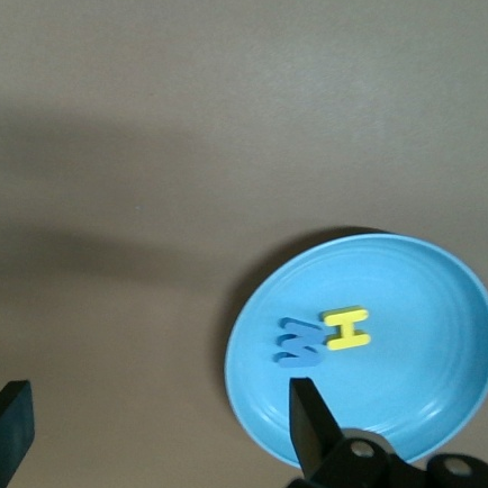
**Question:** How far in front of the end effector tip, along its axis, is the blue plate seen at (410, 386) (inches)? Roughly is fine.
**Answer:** Looks like 7 inches.

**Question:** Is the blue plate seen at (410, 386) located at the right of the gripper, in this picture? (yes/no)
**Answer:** yes

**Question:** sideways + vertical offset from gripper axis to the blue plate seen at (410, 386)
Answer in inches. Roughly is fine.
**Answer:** Go 7 inches right and 3 inches down.

